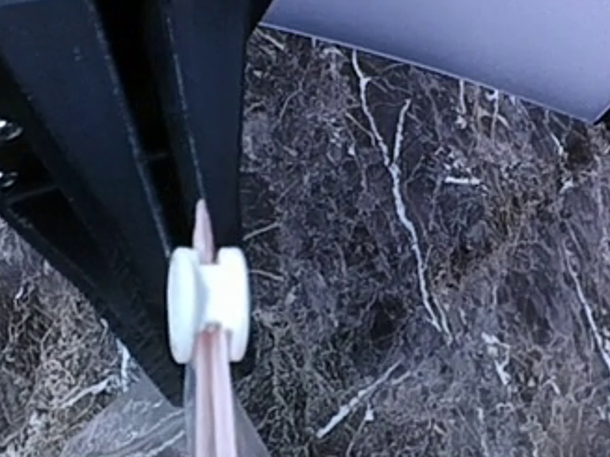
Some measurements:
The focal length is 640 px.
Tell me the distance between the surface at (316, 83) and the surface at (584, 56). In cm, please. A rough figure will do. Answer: approximately 33 centimeters
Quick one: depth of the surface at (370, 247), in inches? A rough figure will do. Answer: approximately 19 inches
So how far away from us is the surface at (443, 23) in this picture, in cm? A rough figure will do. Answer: approximately 63 centimeters
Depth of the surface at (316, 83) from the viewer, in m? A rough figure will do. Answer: approximately 0.56 meters
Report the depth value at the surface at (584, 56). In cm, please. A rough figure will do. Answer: approximately 67 centimeters
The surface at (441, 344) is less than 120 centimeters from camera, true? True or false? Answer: true
